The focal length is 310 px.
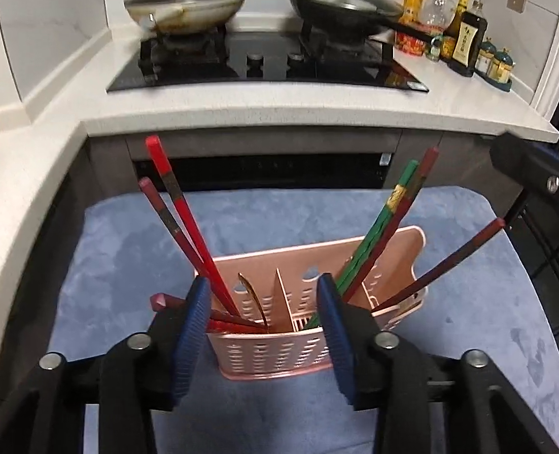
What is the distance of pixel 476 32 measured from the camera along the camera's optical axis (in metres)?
0.686

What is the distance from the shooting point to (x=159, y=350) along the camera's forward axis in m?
0.078

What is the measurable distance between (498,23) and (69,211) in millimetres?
1481

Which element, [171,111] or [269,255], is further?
[171,111]

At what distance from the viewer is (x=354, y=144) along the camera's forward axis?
0.647 meters

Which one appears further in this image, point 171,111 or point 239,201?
point 171,111

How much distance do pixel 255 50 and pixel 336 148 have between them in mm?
354

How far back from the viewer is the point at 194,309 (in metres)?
0.100

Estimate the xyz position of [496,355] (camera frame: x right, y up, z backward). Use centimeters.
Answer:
(28.8, -17.6, -31.4)

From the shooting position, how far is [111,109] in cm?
51.0

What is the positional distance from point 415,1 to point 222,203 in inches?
40.60

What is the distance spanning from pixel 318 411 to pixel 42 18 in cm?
88.1

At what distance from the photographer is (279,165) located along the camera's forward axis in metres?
0.670

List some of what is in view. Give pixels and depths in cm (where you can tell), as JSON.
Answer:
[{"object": "blue mat", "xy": [490, 327], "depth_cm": 34.0}, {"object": "pink utensil holder", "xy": [302, 317]}]

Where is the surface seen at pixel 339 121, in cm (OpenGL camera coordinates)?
(11.9, 20.4, -58.2)

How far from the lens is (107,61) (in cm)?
68.9

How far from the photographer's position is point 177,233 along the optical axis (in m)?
0.188

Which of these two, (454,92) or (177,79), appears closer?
(177,79)
